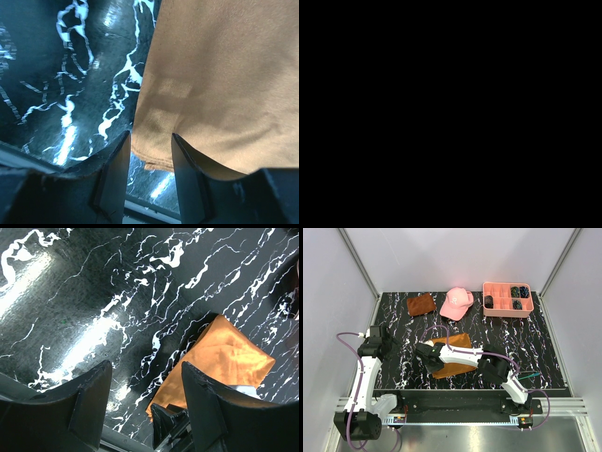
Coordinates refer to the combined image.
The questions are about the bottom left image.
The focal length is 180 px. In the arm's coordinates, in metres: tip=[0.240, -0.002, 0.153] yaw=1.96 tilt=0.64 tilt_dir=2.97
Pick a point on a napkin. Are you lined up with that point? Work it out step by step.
Napkin: at (224, 351)
Spot straight below the gripper: (113, 324)
Gap right in the image ≈ 0.220 m
Gap up in the image ≈ -0.071 m
Image right, in the arm's axes = (cos(yaw), sin(yaw)) = (cos(1.96), sin(1.96)) = (-0.379, 0.925)
Image up, in the arm's axes = (-sin(yaw), cos(yaw)) = (-0.925, -0.379)
Move = gap right * image right + gap up * image up = 0.220 * (-0.379, 0.925) + (-0.071) * (-0.925, -0.379) = (-0.018, 0.230) m
New position = tip + move = (0.240, -0.002) + (-0.018, 0.230) = (0.222, 0.228) m
Length of the move = sqrt((-0.018)^2 + 0.230^2) = 0.231 m
Lined up (within 0.02 m)? 0.231 >= 0.02, so no
